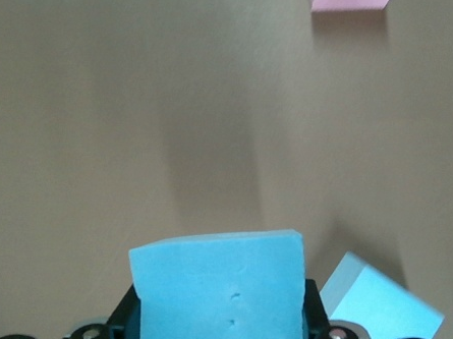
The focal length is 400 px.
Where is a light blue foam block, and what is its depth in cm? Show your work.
Location: (222, 295)
Edges: (141, 322), (301, 315)
Apparent span = √((301 - 141)² + (322 - 315)²) = 160 px
True span ≈ 5.5 cm
Distance from the camera = focal length × true span / apparent span = 400 × 5.5 / 160 = 13.8 cm
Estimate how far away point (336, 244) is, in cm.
30.9
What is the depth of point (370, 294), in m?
0.249
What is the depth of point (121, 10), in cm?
33.1
